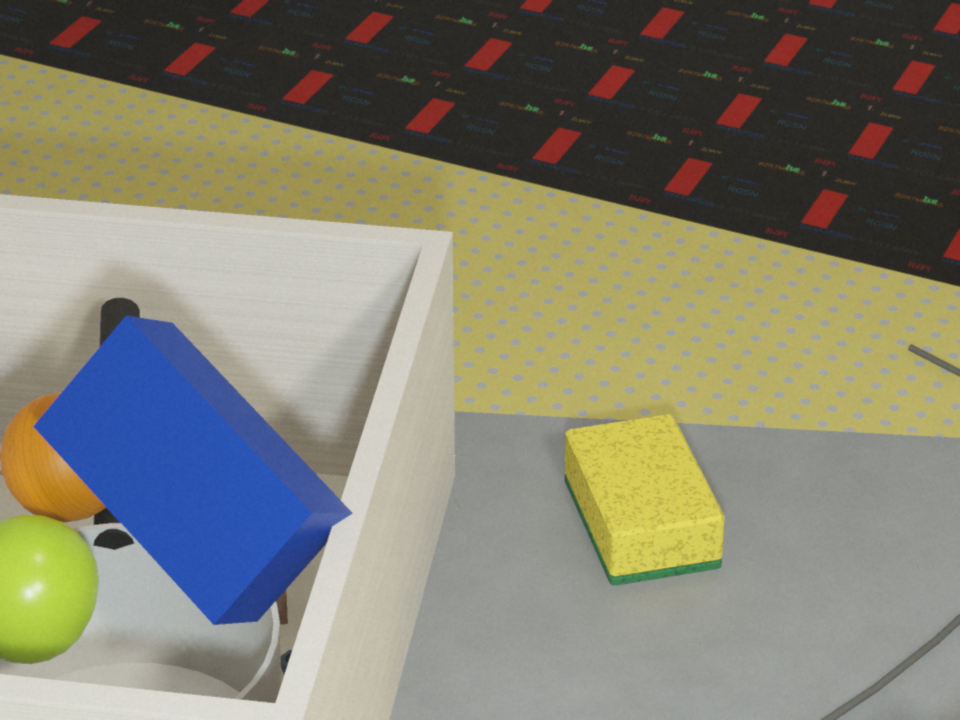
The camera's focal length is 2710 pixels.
(1) Determine whether the block at [191, 470] is located at a distance greater than 0.8 m from the camera. Reply YES or NO.
Solution: YES.
(2) Let me know how far beyond pixel [421, 306] pixel [919, 170] sits along the viewing direction.
Solution: 1.62 m.
(3) In this picture, how far from the camera is the sponge at [643, 500]?
Solution: 1.51 m.
(4) Which of pixel [309, 328] and pixel [506, 132] is the camera farther from?
Solution: Pixel [506, 132].
(5) Let me know the depth of pixel [217, 622].
Solution: 1.26 m.
(6) How far off is pixel [675, 378] from whoever took this picture?
Solution: 1.67 m.
